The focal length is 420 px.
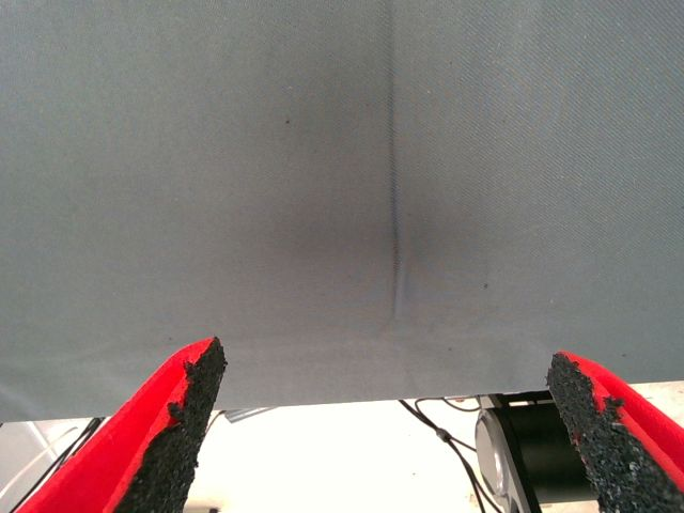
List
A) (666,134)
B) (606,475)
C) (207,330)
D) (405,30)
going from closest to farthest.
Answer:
(606,475) < (405,30) < (666,134) < (207,330)

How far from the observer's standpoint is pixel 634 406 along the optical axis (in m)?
0.075

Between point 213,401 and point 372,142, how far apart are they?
127 mm

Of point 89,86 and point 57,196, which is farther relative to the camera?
point 57,196

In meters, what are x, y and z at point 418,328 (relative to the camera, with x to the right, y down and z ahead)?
(0.039, 0.038, 0.233)

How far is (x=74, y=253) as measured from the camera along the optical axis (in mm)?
203

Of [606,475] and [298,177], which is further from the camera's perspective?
[298,177]

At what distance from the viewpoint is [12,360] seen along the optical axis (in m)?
0.236

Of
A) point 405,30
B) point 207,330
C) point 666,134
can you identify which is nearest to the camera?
point 405,30

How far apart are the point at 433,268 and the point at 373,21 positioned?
0.116 m

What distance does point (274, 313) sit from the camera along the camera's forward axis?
225 mm

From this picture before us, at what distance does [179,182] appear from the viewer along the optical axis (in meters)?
0.187

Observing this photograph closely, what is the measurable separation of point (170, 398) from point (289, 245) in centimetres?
13.3

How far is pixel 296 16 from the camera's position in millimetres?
155

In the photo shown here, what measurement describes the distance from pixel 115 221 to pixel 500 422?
1.706 feet

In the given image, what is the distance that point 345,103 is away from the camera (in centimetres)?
17.1

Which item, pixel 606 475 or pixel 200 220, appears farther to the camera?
pixel 200 220

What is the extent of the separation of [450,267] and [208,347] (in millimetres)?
150

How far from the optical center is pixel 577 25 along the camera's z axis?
16.0 centimetres

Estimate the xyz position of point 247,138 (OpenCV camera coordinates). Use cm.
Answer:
(-4.3, -5.2, 17.7)

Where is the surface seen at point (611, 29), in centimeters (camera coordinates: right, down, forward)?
(10.3, -9.1, 16.1)

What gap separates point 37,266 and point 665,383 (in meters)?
0.369

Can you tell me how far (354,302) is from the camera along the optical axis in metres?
0.223
